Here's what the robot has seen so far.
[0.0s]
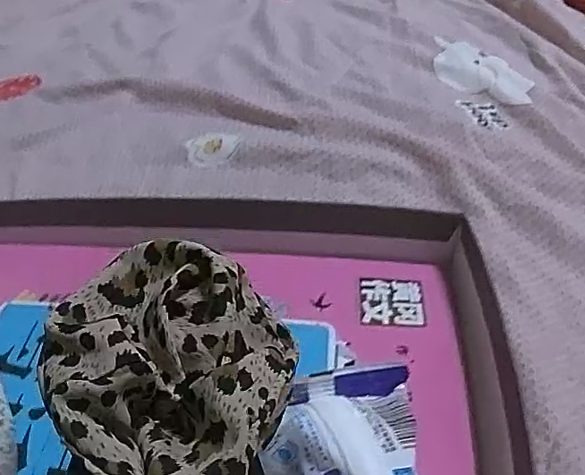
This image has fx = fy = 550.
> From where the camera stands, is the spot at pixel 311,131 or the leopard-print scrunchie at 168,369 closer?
leopard-print scrunchie at 168,369
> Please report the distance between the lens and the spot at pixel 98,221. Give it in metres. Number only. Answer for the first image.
0.287
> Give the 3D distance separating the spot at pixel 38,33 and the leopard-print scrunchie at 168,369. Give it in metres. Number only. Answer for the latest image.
0.575
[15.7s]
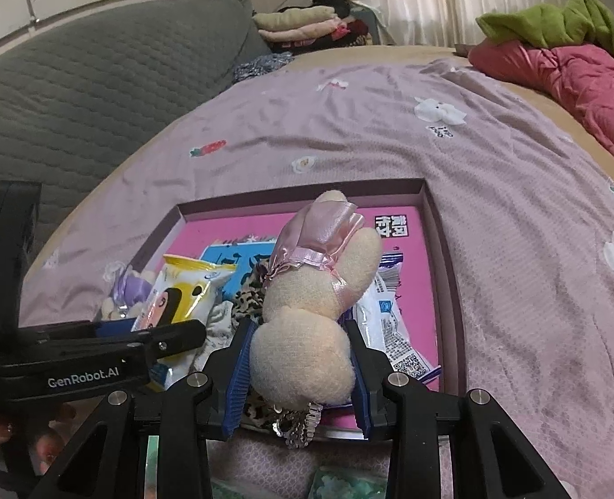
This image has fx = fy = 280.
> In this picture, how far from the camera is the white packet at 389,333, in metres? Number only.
0.143
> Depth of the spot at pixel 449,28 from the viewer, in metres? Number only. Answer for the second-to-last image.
0.551
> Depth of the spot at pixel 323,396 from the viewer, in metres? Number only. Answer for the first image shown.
0.179
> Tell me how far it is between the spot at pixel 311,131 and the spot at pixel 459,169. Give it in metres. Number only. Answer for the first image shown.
0.101
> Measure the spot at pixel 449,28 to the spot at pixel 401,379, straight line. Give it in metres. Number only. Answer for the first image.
0.466
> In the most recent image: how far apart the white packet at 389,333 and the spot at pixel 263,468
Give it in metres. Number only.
0.112
